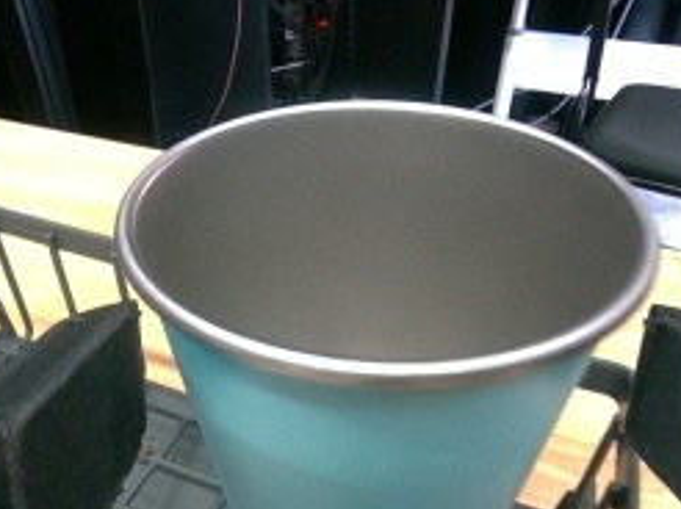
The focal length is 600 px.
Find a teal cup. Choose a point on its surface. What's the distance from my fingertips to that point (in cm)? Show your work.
Where the fingertips would meet: at (373, 355), depth: about 11.2 cm
Teal cup: at (388, 255), depth: about 14.2 cm
Ahead = object depth - fingertip depth = 14.2 - 11.2 = 3.0 cm
Right of the fingertips: about 0.6 cm
Down from the fingertips: about -2.1 cm
Distance = sqrt(ahead^2 + right^2 + down^2) = sqrt(3.0^2 + 0.6^2 + (-2.1)^2) = 3.7 cm
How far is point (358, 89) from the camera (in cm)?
198.2
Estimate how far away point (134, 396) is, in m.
0.089
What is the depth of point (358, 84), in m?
1.975
